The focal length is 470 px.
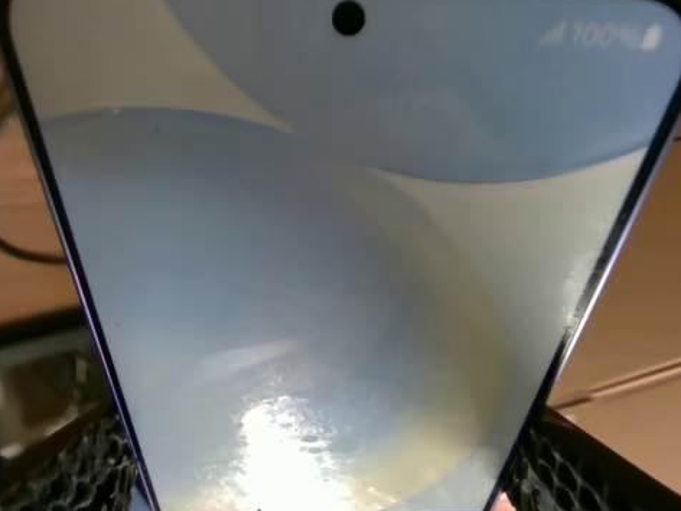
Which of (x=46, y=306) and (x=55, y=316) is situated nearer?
(x=46, y=306)

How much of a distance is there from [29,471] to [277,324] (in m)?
0.039

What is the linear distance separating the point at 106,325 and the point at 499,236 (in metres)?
0.060

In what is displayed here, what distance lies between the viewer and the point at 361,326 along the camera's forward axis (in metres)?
0.071

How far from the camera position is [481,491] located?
9.3 cm

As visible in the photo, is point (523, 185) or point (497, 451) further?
point (497, 451)

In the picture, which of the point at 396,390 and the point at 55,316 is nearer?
the point at 396,390

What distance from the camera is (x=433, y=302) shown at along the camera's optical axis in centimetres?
6.9

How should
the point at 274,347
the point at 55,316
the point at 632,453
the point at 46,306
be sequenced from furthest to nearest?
1. the point at 632,453
2. the point at 55,316
3. the point at 46,306
4. the point at 274,347

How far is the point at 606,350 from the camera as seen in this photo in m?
0.829

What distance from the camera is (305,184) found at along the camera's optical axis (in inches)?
2.32

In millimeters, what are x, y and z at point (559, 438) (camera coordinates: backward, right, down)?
(-77, 36, 30)

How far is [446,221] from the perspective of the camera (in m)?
0.062

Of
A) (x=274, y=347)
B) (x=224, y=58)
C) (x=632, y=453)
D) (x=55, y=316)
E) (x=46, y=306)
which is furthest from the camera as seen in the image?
(x=632, y=453)

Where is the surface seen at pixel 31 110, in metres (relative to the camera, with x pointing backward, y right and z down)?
(-0.055, -0.037, -0.017)

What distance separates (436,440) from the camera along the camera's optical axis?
3.36 inches

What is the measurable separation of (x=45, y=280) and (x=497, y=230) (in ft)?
1.115

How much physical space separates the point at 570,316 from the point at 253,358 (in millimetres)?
49

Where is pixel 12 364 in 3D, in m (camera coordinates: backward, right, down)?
(-0.360, -0.257, 0.085)

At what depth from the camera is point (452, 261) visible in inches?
2.56

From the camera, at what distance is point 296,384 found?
78 mm

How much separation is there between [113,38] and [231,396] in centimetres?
5.6
